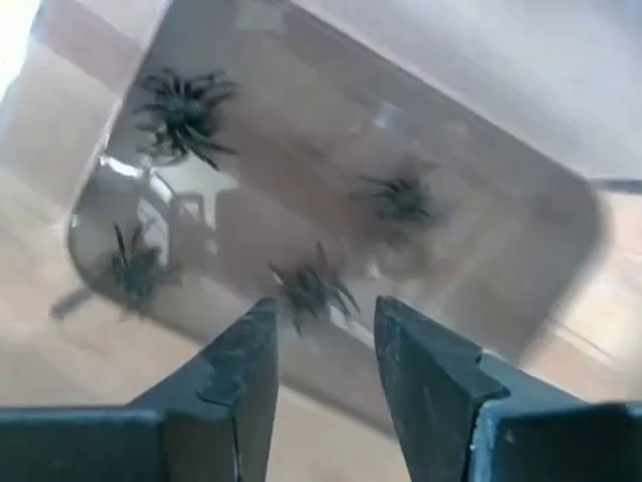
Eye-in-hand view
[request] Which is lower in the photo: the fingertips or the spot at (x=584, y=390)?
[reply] In the photo, the spot at (x=584, y=390) appears lower than the fingertips.
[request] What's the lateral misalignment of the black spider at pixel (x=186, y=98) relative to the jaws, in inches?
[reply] The off-center distance of the black spider at pixel (x=186, y=98) from the gripper centerline is 1.8 in left.
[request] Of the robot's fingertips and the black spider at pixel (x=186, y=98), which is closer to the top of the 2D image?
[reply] The black spider at pixel (x=186, y=98) is closer to the top edge than the robot's fingertips.
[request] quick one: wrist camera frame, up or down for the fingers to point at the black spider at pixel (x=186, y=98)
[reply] To be aimed dead at the black spider at pixel (x=186, y=98), I should move in my camera view up.
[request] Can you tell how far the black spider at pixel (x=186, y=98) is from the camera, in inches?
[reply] The picture puts the black spider at pixel (x=186, y=98) at a depth of 5.8 in.
